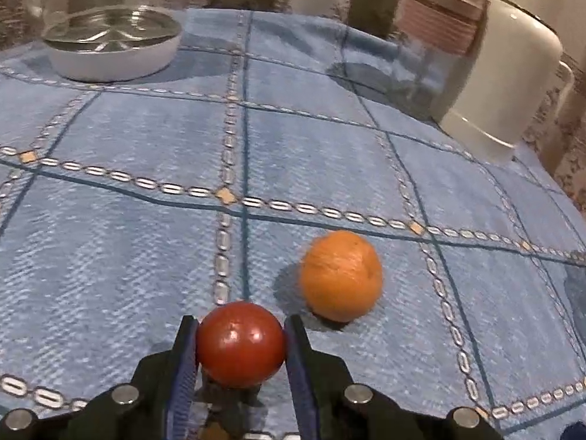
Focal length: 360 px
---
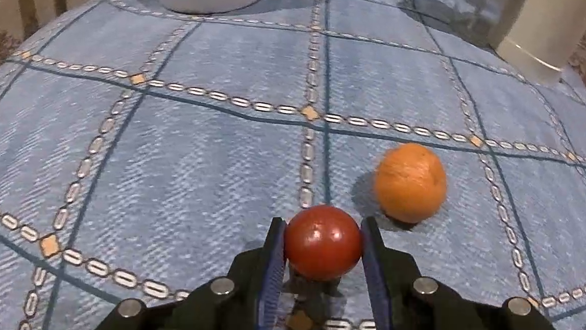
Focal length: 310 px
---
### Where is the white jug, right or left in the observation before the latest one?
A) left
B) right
B

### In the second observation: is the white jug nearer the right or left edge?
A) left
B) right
B

